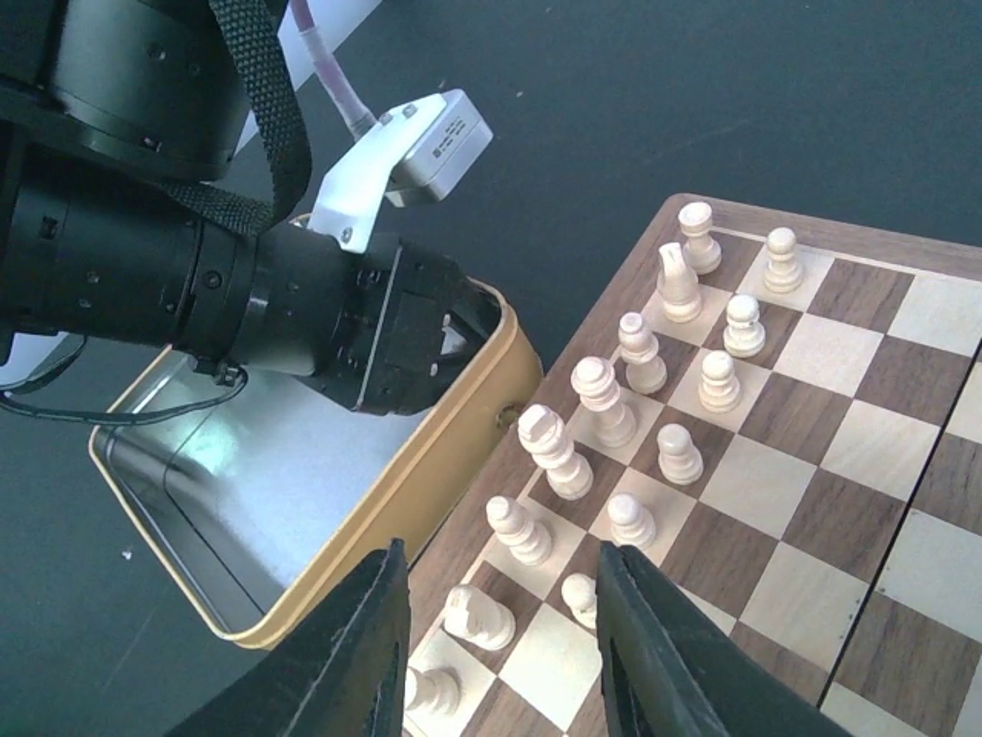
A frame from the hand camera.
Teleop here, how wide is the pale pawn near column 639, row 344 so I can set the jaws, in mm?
About 14 mm.
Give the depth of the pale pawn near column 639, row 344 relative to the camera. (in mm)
About 226 mm.
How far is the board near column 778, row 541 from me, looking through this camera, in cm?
About 20.3 cm.
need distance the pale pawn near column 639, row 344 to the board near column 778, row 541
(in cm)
About 8.3 cm.
